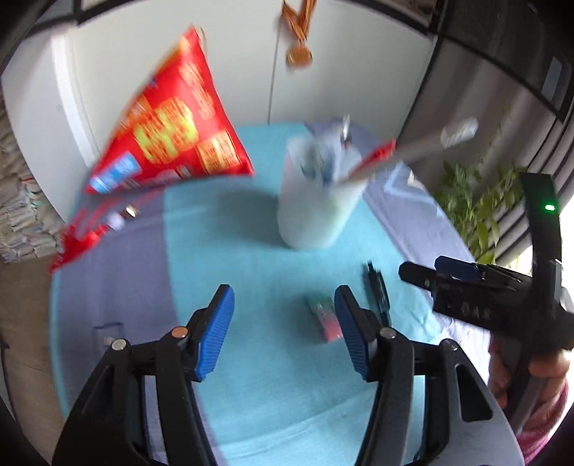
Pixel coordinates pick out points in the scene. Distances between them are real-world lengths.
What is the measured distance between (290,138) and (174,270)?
0.282 metres

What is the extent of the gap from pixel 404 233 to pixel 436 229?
7.1 centimetres

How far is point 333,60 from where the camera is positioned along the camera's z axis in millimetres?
455

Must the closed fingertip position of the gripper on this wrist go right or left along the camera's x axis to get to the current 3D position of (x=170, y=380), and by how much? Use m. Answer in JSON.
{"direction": "left", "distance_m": 0.034}

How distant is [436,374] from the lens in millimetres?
53

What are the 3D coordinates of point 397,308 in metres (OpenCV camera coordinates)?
(0.115, 0.079, 0.202)

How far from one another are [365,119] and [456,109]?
1.166ft

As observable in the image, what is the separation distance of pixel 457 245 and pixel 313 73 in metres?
0.538

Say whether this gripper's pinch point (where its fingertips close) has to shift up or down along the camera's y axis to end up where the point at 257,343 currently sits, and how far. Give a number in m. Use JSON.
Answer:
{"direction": "down", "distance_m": 0.058}

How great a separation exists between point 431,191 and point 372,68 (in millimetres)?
510

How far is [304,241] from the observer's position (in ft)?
0.725

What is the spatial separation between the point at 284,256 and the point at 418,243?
18.2 centimetres

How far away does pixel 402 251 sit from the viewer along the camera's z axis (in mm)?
247

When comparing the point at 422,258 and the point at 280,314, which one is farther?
the point at 422,258

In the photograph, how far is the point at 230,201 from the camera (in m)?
0.255

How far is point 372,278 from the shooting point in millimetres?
217

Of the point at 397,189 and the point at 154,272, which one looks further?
the point at 397,189

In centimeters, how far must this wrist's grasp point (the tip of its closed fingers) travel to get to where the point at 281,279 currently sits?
7.9

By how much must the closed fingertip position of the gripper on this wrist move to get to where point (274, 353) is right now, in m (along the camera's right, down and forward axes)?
(-0.011, 0.067, 0.035)

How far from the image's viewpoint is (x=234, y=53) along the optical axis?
0.377 m

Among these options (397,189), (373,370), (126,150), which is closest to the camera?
(373,370)

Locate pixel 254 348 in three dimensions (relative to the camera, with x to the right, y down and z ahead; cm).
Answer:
(-2.8, 9.7, 16.6)

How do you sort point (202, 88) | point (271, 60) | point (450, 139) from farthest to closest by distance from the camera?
1. point (271, 60)
2. point (202, 88)
3. point (450, 139)

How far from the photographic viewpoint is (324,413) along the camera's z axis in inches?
5.41

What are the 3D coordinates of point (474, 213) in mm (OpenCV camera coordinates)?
(536, -59, 462)

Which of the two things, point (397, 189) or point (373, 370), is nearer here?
point (373, 370)

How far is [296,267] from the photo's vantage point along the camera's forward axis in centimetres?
21.7
